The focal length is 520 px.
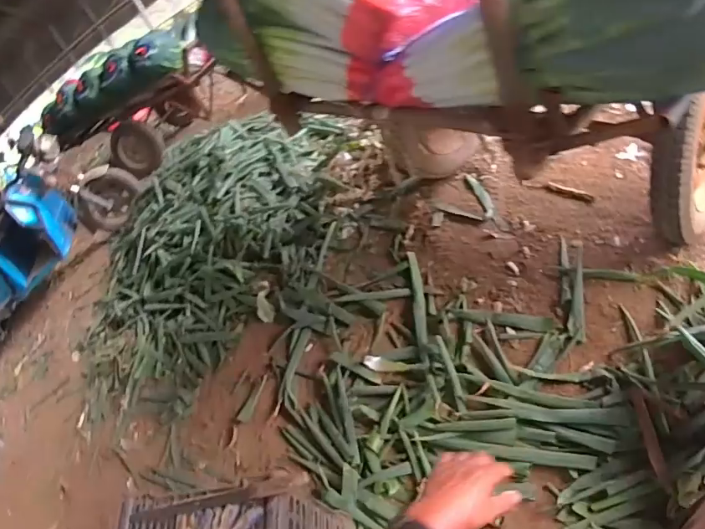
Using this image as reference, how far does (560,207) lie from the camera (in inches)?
56.42

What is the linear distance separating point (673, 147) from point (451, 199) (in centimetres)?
85.3

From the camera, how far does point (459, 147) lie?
1.695m

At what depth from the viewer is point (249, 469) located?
1.283m

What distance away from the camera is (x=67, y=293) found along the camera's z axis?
9.006 ft

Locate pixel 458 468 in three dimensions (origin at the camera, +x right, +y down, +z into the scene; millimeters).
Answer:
(121, 239, 560)

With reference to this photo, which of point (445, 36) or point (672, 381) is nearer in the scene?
point (445, 36)

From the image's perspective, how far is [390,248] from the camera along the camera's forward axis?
1.636 metres

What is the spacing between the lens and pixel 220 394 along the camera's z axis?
1519mm

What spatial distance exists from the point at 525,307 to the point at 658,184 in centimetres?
46.4

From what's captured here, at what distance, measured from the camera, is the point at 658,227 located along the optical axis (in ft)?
3.385

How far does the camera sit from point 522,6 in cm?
60.2

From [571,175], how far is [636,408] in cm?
84.2

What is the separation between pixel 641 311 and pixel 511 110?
25.36 inches

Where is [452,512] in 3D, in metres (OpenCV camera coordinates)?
(0.100, 0.262, 0.490)

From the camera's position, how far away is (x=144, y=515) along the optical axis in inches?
36.16

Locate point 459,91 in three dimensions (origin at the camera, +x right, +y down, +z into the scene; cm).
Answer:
(17.4, -29.3, 81.9)

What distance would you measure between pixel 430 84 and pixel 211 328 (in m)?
1.234

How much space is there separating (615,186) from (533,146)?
33.25 inches
